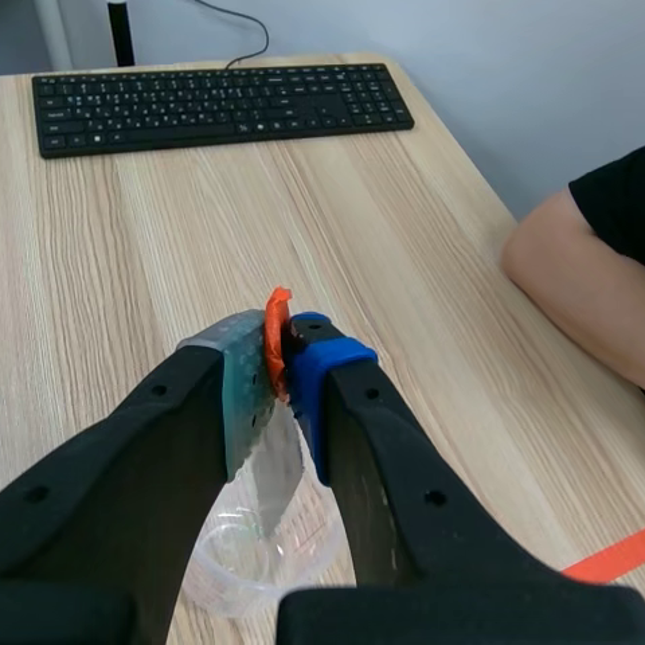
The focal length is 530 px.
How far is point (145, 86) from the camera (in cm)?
57.6
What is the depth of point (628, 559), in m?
0.390
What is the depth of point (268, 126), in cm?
58.1
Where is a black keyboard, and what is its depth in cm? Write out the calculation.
Position in the image: (149, 110)
Edges: (36, 117), (396, 89)
Size in pixels = sqrt((396 - 36)^2 + (117 - 89)^2) = 361 px
True size ≈ 40.9 cm
Depth = focal length * true size / size in pixels = 530 * 40.9 / 361 = 60.0 cm
